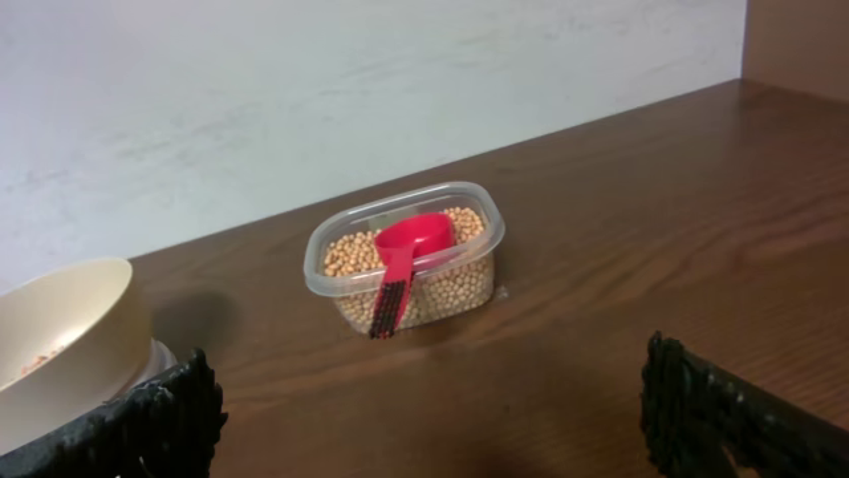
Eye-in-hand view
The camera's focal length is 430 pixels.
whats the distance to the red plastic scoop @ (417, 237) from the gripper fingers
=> 26.1cm
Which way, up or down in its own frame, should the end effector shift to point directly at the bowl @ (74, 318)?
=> down
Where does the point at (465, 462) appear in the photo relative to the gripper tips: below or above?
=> below
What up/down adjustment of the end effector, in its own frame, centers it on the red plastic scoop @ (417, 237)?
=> down 7.5cm
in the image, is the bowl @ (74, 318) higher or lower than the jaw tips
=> higher
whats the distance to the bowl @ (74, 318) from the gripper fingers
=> 41.4cm
